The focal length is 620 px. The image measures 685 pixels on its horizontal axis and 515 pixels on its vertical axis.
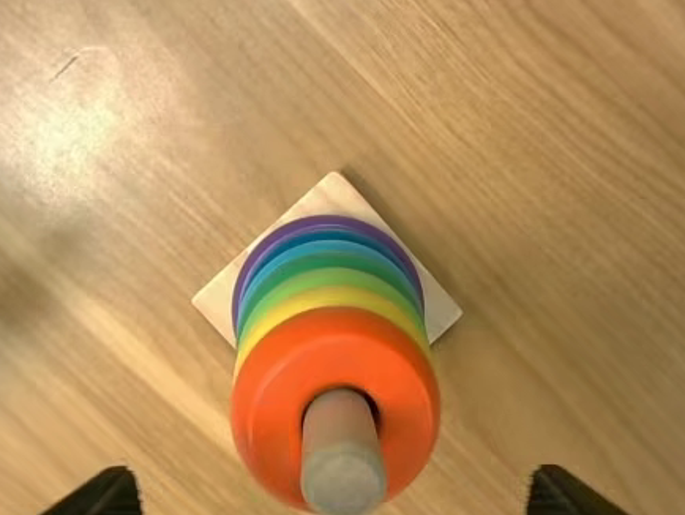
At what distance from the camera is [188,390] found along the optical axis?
282 millimetres

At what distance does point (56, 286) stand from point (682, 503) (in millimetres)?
319

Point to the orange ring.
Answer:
[272, 411]

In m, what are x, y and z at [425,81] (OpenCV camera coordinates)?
(0.036, -0.077, 0.273)

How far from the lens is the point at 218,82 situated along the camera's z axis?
269 mm

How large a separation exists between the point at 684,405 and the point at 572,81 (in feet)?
0.54

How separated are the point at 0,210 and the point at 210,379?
4.75 inches

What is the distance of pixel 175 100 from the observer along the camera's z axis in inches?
10.57

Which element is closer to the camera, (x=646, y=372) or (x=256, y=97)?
(x=256, y=97)

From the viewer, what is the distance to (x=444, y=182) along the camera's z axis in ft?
0.91

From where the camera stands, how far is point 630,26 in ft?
0.90

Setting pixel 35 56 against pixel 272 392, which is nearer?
pixel 272 392

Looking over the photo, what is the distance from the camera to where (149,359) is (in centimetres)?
28.0

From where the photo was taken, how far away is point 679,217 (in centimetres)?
28.5

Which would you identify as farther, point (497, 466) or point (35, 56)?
point (497, 466)

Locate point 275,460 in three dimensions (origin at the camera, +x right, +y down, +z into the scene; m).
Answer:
(-0.016, 0.048, 0.142)

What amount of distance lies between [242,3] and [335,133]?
6.8 cm

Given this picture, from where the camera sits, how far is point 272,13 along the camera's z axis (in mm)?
267
